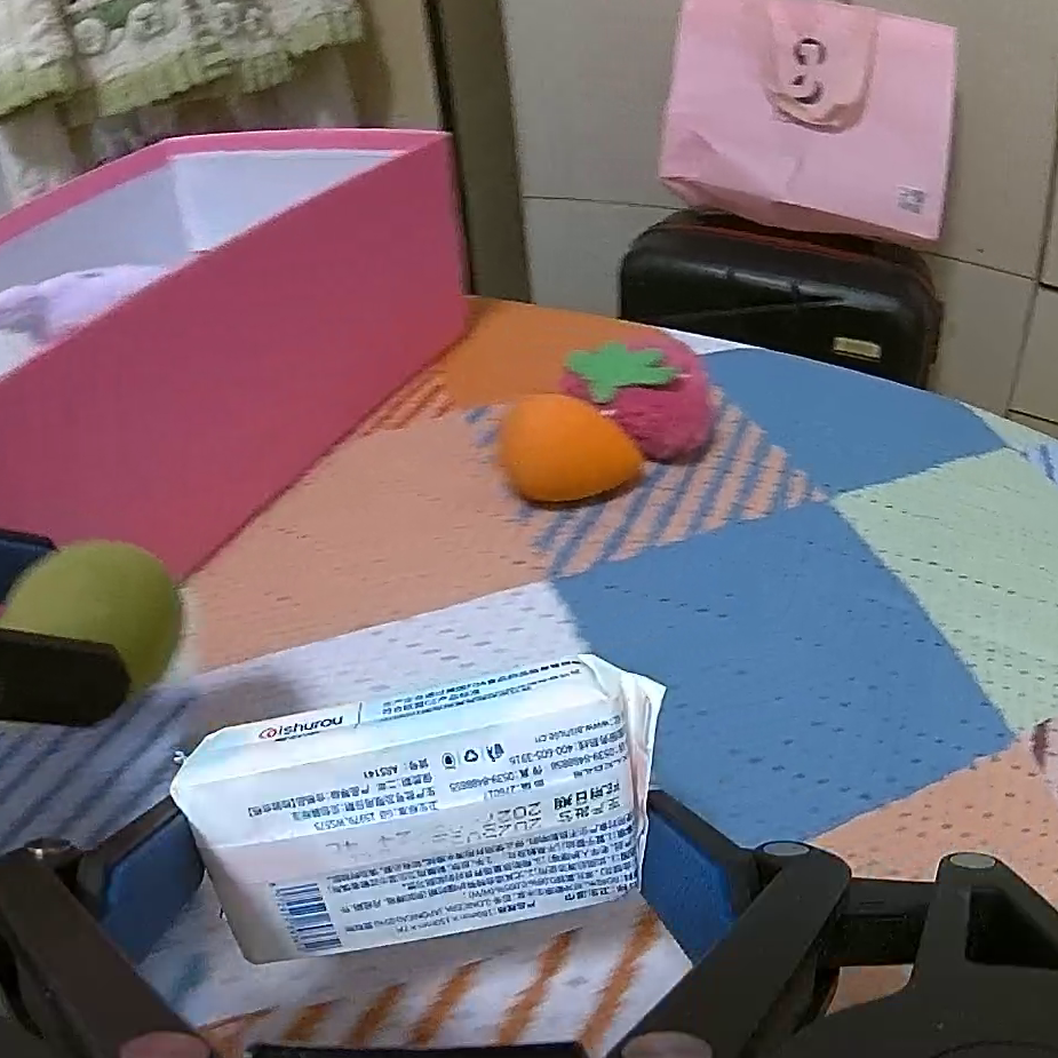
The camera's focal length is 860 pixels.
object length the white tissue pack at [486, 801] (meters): 0.074
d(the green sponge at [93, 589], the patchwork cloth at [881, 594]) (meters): 0.248
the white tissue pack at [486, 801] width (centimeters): 4.1
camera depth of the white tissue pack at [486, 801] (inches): 5.2
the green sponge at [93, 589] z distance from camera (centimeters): 17.9
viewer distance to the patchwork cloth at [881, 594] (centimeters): 26.5
